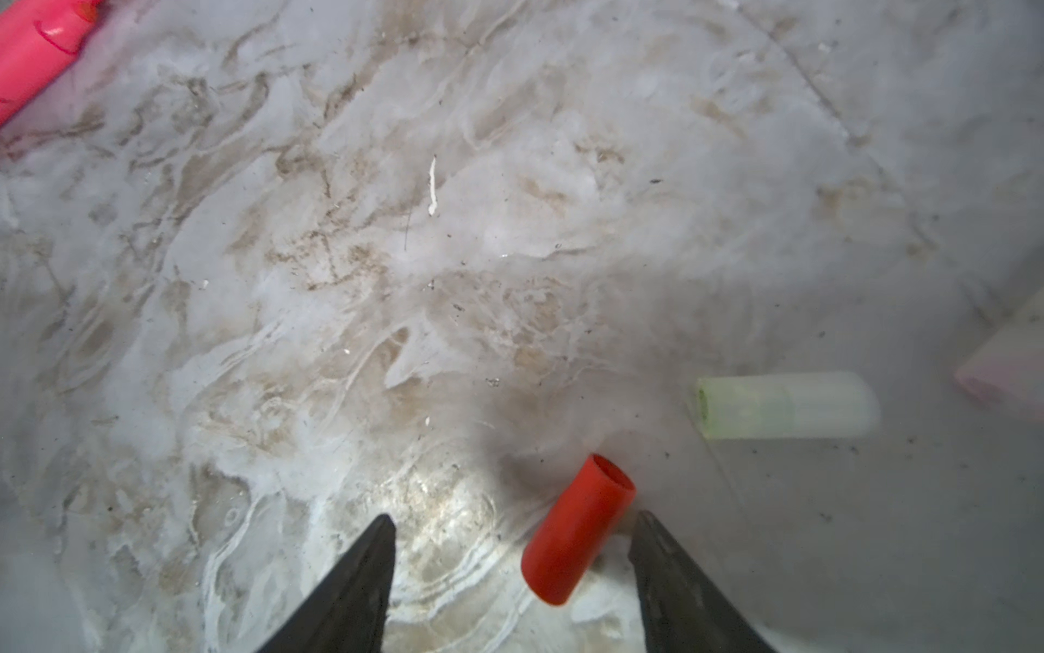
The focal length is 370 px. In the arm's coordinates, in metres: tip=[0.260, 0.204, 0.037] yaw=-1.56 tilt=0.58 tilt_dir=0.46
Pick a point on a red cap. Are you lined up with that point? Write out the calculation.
Red cap: at (563, 547)
Going straight down, the gripper lands at: (536, 498)
Error right in the image ≈ 0.010 m
Error up in the image ≈ -0.007 m
Image right, in the arm's axes = (cos(yaw), sin(yaw)) = (cos(-1.56), sin(-1.56)) = (0.011, -1.000)
Image up, in the arm's axes = (-sin(yaw), cos(yaw)) = (1.000, 0.011)
Move = error right × image right + error up × image up = 0.010 × (0.011, -1.000) + (-0.007) × (1.000, 0.011) = (-0.007, -0.010) m
Target = tip + move = (0.260, 0.204) + (-0.007, -0.010) = (0.253, 0.194) m
Length of the move = √((-0.007)² + (-0.010)²) = 0.012 m
Lined up (within 0.02 m)? 0.012 < 0.02, so yes
